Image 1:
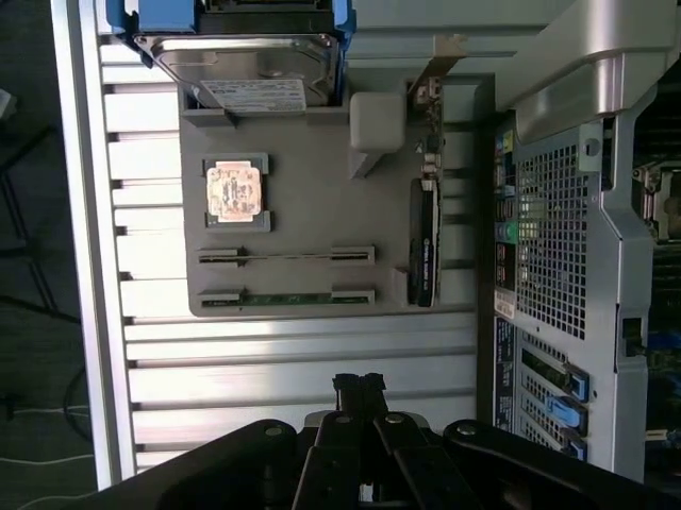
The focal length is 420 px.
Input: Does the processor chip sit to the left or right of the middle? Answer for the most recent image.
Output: left
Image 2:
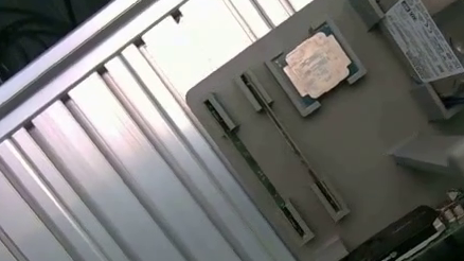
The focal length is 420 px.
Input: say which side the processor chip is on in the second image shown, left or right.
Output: right
